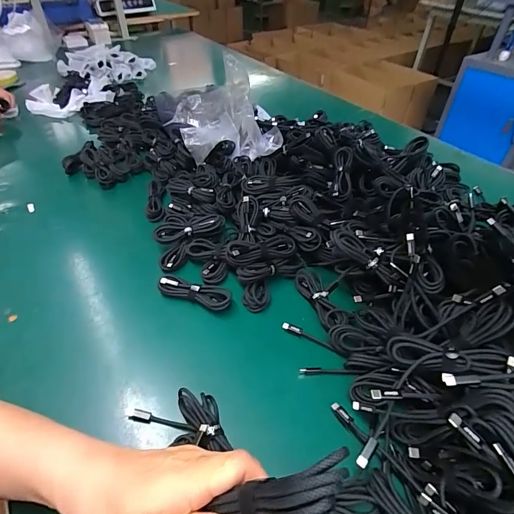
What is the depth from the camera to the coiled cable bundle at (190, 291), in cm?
48.0
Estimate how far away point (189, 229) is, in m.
0.528
